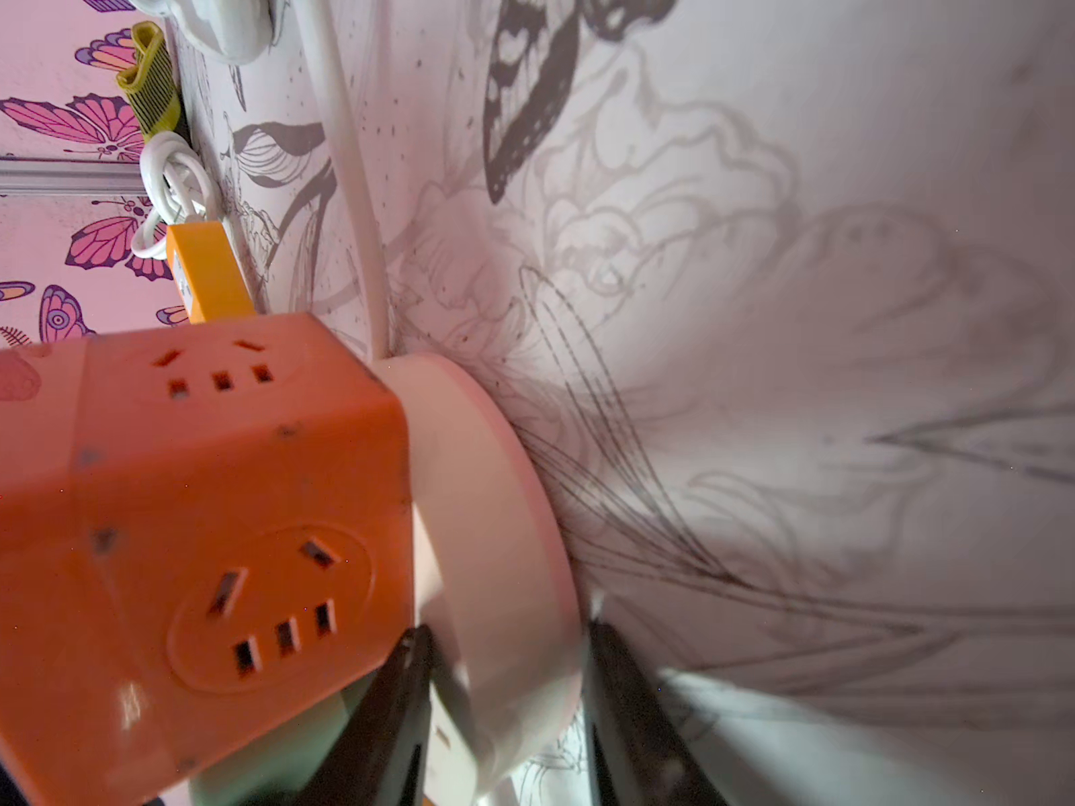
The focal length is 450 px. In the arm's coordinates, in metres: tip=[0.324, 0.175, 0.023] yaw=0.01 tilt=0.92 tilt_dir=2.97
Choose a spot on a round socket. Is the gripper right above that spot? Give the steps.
Round socket: at (486, 503)
Going straight down, the gripper lands at: (508, 654)
Error right in the picture ≈ -0.008 m
Error up in the picture ≈ 0.030 m
Picture right, in the arm's axes = (cos(yaw), sin(yaw)) = (cos(0.01), sin(0.01)) = (1.000, 0.010)
Picture up, in the arm's axes = (-sin(yaw), cos(yaw)) = (-0.010, 1.000)
Move = error right × picture right + error up × picture up = -0.008 × (1.000, 0.010) + 0.030 × (-0.010, 1.000) = (-0.008, 0.030) m
Goal = tip + move = (0.324, 0.175) + (-0.008, 0.030) = (0.316, 0.205) m
Length of the move = √((-0.008)² + 0.030²) = 0.031 m
Lined up (within 0.02 m)? 0.031 ≥ 0.02, so no
